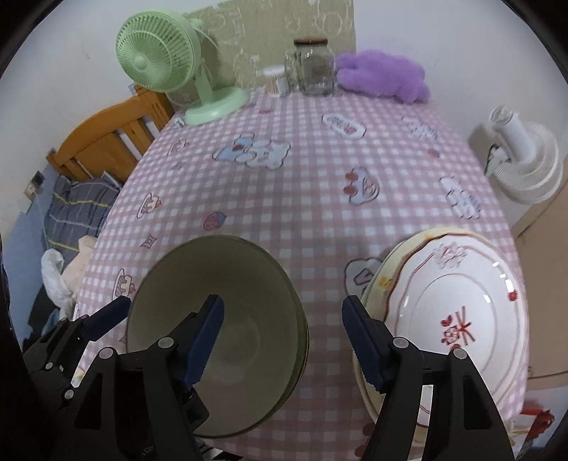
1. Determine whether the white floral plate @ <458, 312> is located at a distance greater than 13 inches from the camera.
no
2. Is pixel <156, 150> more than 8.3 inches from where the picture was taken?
yes
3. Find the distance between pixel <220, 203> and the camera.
11.3 inches
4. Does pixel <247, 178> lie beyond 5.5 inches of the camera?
yes
